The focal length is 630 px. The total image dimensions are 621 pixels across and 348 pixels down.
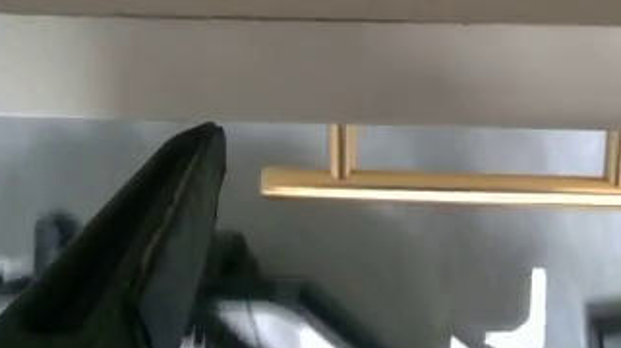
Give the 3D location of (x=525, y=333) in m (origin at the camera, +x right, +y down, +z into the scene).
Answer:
(0.240, 0.180, 0.682)

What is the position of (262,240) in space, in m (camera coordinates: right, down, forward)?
(-0.049, 0.072, 0.704)

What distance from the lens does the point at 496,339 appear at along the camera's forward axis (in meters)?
0.69

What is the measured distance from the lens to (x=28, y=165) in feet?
2.40

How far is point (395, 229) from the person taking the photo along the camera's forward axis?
68.0 centimetres

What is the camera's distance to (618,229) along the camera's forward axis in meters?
0.64

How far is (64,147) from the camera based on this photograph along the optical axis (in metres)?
0.72

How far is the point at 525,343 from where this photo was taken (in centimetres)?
68.5

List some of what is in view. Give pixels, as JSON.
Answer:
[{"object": "handle", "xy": [478, 182]}]

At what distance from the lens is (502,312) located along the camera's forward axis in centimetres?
68.1

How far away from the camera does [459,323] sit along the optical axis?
2.274 ft

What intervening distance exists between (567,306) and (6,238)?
0.62 meters
